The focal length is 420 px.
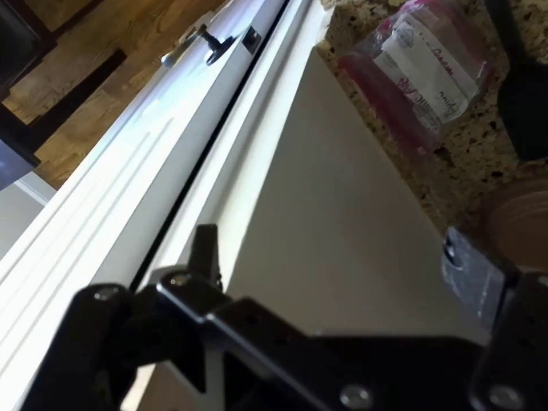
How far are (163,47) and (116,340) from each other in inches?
78.83

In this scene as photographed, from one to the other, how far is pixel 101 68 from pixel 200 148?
1.54 metres

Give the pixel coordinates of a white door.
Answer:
(138, 170)

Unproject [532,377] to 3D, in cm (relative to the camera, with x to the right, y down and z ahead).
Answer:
(4.6, 3.0, 7.6)

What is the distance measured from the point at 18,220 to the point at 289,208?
3.12 metres

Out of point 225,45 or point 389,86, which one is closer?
point 389,86

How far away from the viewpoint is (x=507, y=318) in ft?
0.32

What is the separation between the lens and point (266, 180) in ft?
1.27

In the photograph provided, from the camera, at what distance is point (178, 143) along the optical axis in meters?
0.50

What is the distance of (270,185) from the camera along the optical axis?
38.8 centimetres

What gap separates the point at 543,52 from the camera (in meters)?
0.59

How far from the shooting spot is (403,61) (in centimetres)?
56.3

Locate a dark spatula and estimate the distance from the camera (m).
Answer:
(544,108), 0.637 m

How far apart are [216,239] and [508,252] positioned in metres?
0.76

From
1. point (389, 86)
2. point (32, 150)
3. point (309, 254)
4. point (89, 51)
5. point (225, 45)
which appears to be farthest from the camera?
point (89, 51)

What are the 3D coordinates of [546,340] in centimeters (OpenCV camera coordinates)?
(5.6, 2.8, 9.0)

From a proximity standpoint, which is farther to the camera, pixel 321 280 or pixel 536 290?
pixel 321 280

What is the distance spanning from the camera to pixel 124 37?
6.233ft

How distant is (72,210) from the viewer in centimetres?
72.0
